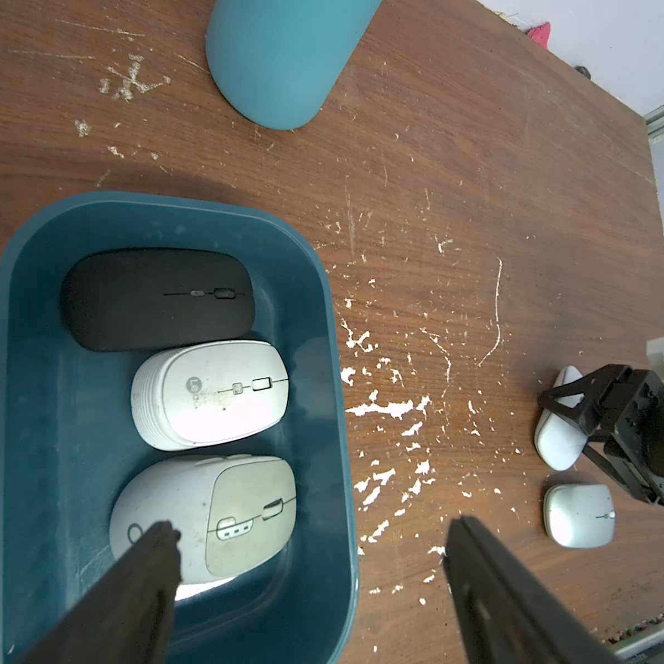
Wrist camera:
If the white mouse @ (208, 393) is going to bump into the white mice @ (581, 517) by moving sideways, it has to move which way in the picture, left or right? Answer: right
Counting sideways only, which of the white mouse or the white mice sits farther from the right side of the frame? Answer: the white mouse
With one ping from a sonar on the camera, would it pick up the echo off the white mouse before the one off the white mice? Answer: yes
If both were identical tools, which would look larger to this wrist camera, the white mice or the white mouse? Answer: the white mouse
